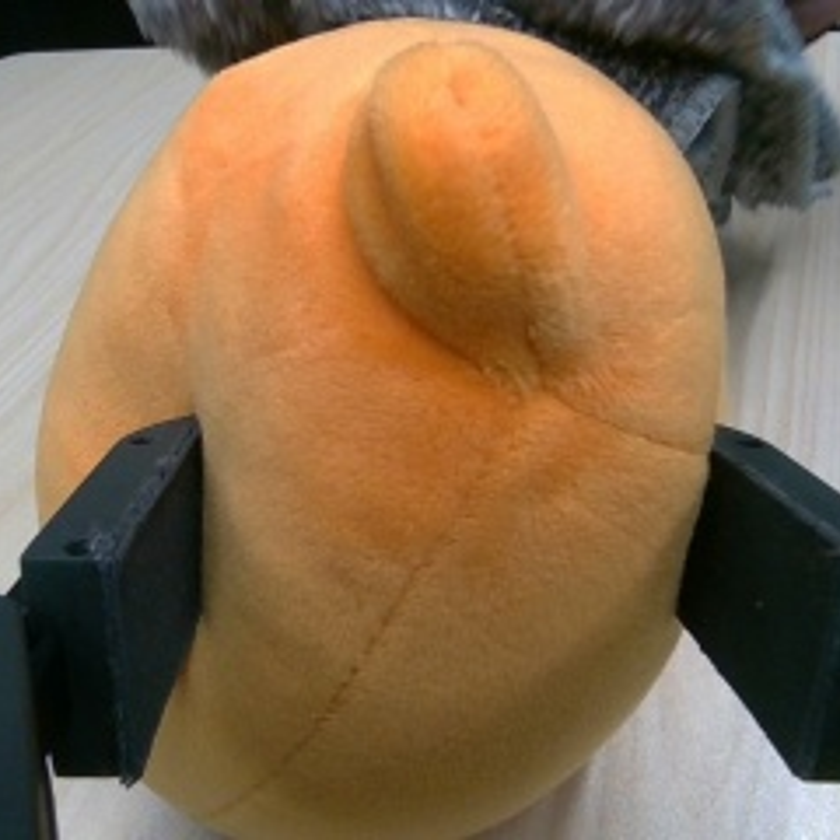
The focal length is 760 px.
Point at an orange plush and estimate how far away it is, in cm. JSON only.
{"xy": [407, 281], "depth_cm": 7.3}
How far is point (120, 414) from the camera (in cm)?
9.8
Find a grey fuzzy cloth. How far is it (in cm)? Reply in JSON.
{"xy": [698, 57], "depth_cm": 16.7}
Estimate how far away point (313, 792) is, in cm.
8.4
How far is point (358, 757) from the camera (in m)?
0.082
